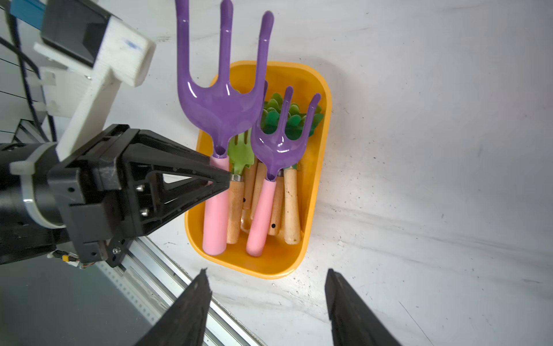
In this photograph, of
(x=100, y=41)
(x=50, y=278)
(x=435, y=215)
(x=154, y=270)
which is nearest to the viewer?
(x=100, y=41)

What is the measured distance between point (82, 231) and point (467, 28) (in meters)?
0.450

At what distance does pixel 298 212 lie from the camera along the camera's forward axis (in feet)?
0.884

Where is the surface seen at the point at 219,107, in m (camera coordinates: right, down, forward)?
(-0.042, -0.050, 0.160)

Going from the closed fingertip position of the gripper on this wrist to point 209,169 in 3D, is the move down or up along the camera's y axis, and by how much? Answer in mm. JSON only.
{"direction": "up", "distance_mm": 54}

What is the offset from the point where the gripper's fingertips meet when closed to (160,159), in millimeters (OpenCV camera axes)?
(-80, -60, 46)

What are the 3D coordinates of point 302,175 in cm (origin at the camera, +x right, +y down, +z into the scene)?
(4.7, 0.3, 28.0)

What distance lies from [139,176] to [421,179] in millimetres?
312

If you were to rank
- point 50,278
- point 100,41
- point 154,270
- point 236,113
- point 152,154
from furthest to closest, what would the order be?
point 50,278
point 154,270
point 236,113
point 152,154
point 100,41

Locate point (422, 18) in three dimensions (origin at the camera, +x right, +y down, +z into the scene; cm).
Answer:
(20.7, -19.7, 26.3)

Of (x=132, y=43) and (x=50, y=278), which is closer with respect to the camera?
(x=132, y=43)

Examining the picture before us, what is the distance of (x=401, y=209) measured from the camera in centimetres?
25.5

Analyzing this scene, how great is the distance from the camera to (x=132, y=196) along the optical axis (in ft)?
0.464

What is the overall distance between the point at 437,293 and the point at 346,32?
35.0 centimetres

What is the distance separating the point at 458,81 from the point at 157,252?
1.686 ft

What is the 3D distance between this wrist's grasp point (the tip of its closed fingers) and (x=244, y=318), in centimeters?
26.2

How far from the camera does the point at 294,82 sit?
0.821 ft

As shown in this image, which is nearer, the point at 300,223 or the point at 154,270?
the point at 300,223

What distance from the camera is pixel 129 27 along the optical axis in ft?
0.366

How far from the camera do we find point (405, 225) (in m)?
0.253

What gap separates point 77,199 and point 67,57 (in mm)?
79

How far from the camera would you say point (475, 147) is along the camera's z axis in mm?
240

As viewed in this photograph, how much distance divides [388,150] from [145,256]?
430 mm

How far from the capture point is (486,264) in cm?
23.1

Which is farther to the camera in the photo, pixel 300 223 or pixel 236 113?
pixel 300 223

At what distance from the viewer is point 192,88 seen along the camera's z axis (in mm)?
145

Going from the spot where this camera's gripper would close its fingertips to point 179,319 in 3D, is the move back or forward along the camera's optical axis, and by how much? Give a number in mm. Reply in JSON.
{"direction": "back", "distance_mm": 31}
